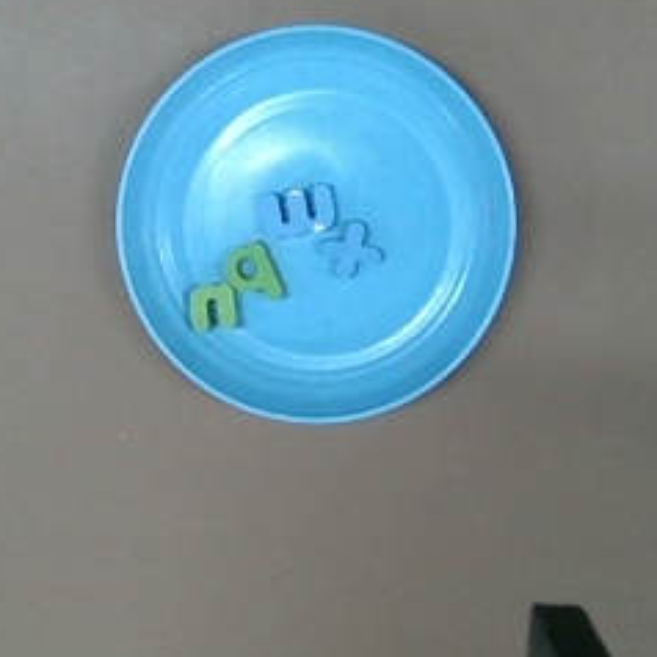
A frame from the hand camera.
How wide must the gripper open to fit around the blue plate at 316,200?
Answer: 201 millimeters
